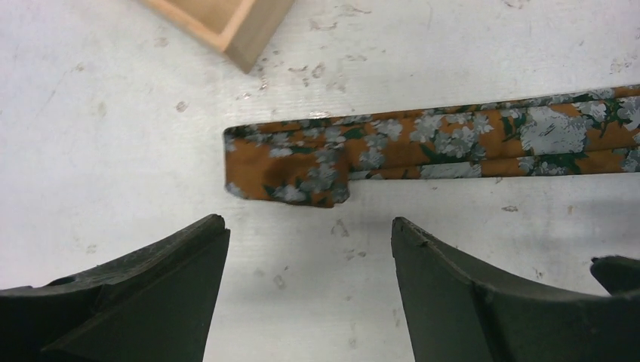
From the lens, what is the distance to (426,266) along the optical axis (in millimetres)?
99

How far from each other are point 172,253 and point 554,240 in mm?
254

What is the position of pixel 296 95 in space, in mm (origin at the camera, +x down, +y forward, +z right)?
(-63, 228, -15)

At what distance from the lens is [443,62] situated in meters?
0.223

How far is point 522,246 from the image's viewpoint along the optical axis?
0.234 meters

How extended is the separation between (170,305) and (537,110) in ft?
0.770

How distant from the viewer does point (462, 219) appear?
0.233m

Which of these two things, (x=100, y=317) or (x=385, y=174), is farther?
(x=385, y=174)

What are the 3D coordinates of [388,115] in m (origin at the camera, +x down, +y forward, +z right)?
(-0.047, 0.220, 0.047)

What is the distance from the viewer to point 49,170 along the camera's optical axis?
0.782 ft

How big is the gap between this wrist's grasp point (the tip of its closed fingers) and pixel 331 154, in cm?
5.2

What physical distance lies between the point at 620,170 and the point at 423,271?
8.37 inches

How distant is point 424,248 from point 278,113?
0.158 metres

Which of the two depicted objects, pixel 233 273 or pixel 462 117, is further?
pixel 233 273

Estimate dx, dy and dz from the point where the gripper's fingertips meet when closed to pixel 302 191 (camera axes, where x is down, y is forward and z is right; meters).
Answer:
(-0.013, 0.046, -0.004)

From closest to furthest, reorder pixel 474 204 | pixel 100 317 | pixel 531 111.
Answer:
pixel 100 317 → pixel 531 111 → pixel 474 204

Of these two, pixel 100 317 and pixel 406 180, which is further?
pixel 406 180

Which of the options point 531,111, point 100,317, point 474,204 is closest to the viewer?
point 100,317

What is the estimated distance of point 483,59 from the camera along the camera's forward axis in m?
0.222

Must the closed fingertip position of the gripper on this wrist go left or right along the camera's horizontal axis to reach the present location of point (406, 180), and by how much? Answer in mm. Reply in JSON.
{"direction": "right", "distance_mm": 68}

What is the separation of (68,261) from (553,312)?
0.991 feet

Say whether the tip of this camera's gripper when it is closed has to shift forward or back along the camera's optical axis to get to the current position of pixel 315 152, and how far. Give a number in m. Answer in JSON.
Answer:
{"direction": "forward", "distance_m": 0.035}

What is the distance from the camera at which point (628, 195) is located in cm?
22.8

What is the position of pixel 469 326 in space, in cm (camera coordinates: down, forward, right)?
(3.1, 7.0, 3.3)

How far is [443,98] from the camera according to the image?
0.225 m

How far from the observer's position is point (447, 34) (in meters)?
0.221
